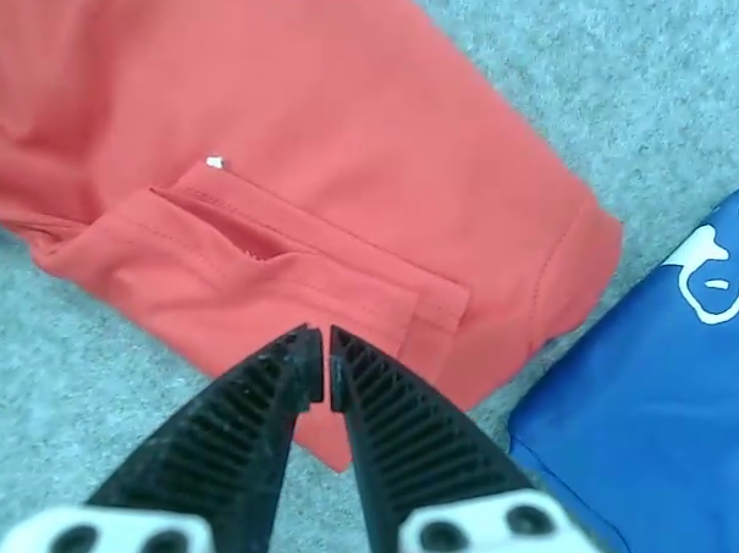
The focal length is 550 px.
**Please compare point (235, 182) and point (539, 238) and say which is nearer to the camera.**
point (235, 182)

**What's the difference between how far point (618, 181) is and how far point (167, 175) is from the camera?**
4.0 cm

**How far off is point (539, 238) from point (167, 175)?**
13.4 cm

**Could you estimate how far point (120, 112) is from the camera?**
17.8 cm

